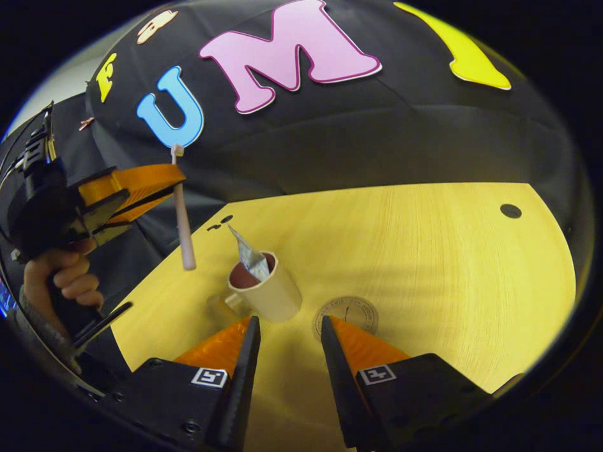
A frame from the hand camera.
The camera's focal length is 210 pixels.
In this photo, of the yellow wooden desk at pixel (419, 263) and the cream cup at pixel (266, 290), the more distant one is the yellow wooden desk.
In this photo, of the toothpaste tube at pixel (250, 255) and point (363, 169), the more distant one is point (363, 169).
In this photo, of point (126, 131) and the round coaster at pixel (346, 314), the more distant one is point (126, 131).
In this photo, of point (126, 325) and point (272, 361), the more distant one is point (126, 325).
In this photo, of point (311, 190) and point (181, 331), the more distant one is point (311, 190).
